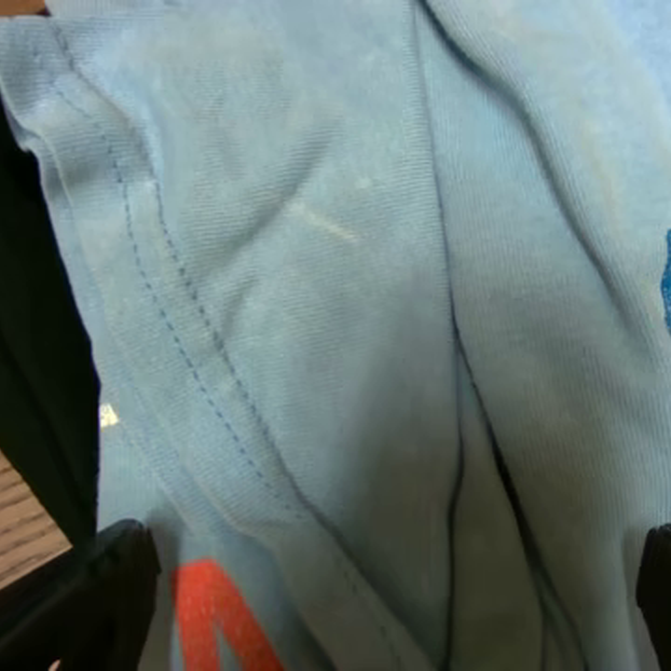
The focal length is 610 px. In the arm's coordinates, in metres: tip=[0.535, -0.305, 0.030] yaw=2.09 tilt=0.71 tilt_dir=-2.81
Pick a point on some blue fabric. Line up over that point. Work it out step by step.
Blue fabric: at (399, 202)
Spot straight below the gripper: (391, 552)
Error right in the picture: about 0.001 m
Error up in the picture: about 0.062 m
Picture right, in the arm's axes = (cos(yaw), sin(yaw)) = (cos(2.09), sin(2.09)) = (-0.496, 0.868)
Picture up, in the arm's axes = (-sin(yaw), cos(yaw)) = (-0.868, -0.496)
Move = error right * picture right + error up * picture up = 0.001 * (-0.496, 0.868) + 0.062 * (-0.868, -0.496) = (-0.054, -0.030) m
New position = tip + move = (0.535, -0.305) + (-0.054, -0.030) = (0.481, -0.335) m
Distance to move = sqrt((-0.054)^2 + (-0.030)^2) = 0.062 m
Lined up to begin with (within 0.02 m)? 0.062 >= 0.02, so no
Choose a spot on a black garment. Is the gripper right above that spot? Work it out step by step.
Black garment: at (12, 328)
Spot straight below the gripper: (391, 552)
Error right in the picture: about -0.066 m
Error up in the picture: about 0.036 m
Picture right, in the arm's axes = (cos(yaw), sin(yaw)) = (cos(2.09), sin(2.09)) = (-0.496, 0.868)
Picture up, in the arm's axes = (-sin(yaw), cos(yaw)) = (-0.868, -0.496)
Move = error right * picture right + error up * picture up = -0.066 * (-0.496, 0.868) + 0.036 * (-0.868, -0.496) = (0.001, -0.075) m
New position = tip + move = (0.535, -0.305) + (0.001, -0.075) = (0.536, -0.380) m
Distance to move = sqrt(0.001^2 + (-0.075)^2) = 0.075 m
Lined up (within 0.02 m)? 0.075 >= 0.02, so no
